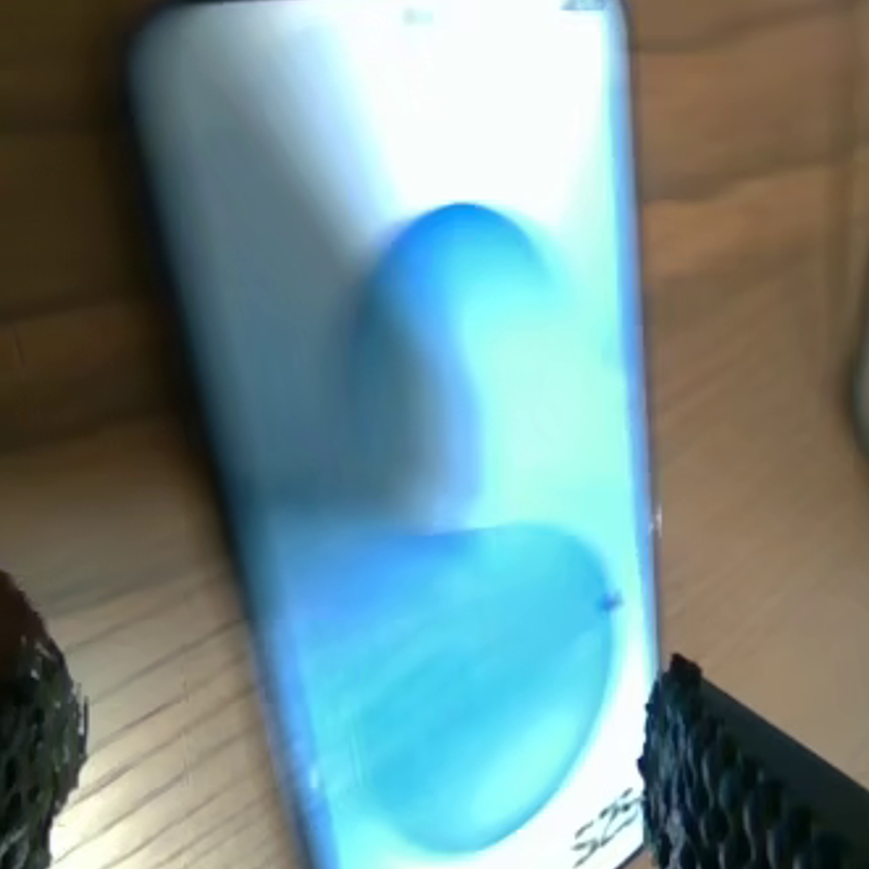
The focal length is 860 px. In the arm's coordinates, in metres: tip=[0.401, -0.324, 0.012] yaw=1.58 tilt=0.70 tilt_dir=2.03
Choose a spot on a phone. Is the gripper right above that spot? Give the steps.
Phone: pixel (381, 116)
Where the gripper would land: (263, 665)
Error right in the image ≈ 0.014 m
Error up in the image ≈ 0.068 m
Image right, in the arm's axes = (cos(yaw), sin(yaw)) = (cos(1.58), sin(1.58)) = (-0.009, 1.000)
Image up, in the arm's axes = (-sin(yaw), cos(yaw)) = (-1.000, -0.009)
Move = error right · image right + error up · image up = 0.014 · (-0.009, 1.000) + 0.068 · (-1.000, -0.009) = (-0.068, 0.013) m
Goal = tip + move = (0.401, -0.324) + (-0.068, 0.013) = (0.333, -0.311) m
Length of the move = √((-0.068)² + 0.013²) = 0.069 m
Lined up (within 0.02 m)? 0.069 ≥ 0.02, so no
